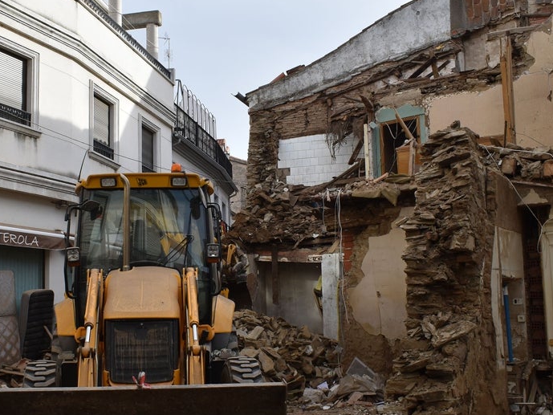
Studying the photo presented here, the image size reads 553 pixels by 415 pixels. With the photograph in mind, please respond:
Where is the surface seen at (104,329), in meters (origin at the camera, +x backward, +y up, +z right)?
(-6.19, -1.10, -1.54)

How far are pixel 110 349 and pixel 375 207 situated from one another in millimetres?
6508

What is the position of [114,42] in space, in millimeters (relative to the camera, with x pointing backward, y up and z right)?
(-18949, 4517, -4431)

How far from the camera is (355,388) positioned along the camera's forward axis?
10.2m

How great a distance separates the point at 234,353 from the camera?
696 centimetres

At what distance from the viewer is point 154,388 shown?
533 centimetres

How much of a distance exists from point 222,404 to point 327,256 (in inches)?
355

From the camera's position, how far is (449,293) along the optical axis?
8.77 metres

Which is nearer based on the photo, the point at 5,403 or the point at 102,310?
the point at 5,403

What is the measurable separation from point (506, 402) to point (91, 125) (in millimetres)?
11935

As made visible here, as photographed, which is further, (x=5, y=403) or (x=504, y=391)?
(x=504, y=391)

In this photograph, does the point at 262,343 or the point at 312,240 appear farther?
the point at 312,240

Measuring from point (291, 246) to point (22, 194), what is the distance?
6628mm

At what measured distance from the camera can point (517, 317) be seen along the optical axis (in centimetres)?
1073

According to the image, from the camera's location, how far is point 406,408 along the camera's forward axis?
25.7 ft

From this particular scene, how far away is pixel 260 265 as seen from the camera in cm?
1803

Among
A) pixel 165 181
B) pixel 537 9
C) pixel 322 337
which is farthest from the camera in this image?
pixel 537 9

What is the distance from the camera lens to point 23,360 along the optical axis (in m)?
13.7

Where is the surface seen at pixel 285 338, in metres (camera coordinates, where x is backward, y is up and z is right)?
(-13.32, -2.48, 0.16)

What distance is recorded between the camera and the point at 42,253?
15.6 metres

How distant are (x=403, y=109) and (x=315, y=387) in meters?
7.62

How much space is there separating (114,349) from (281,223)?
1212 centimetres

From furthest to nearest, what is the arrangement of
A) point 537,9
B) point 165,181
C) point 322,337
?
point 537,9 > point 322,337 > point 165,181
